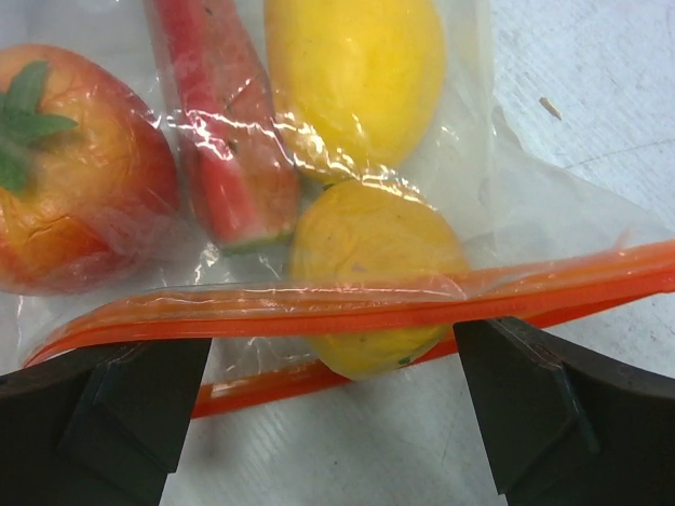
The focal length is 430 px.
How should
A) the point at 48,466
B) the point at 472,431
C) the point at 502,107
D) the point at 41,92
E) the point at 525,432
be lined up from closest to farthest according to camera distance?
the point at 48,466 < the point at 525,432 < the point at 41,92 < the point at 472,431 < the point at 502,107

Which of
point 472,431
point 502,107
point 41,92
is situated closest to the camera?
point 41,92

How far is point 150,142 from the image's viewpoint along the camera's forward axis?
0.137 meters

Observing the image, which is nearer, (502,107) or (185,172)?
(185,172)

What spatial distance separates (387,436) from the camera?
15.8cm

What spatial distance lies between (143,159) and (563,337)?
16.4 centimetres

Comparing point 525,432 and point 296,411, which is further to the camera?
point 296,411

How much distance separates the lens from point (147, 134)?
136mm

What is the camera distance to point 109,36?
0.602ft

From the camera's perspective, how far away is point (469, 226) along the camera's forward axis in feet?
0.556

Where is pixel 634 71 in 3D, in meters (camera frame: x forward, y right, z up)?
(0.184, 0.130, 0.080)

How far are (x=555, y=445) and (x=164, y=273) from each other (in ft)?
0.442

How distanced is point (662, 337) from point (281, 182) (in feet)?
0.508

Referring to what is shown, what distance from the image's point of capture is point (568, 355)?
90mm

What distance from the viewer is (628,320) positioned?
0.163m

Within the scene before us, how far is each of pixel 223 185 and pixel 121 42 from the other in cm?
10.1

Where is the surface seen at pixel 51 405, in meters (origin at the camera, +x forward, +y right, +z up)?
(0.067, -0.046, -0.024)

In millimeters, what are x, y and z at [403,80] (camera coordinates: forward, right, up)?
(141, 22, 58)

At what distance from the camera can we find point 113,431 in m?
0.086

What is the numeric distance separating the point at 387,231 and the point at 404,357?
3.6cm

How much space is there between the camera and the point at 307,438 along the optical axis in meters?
0.159

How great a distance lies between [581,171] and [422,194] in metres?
0.071
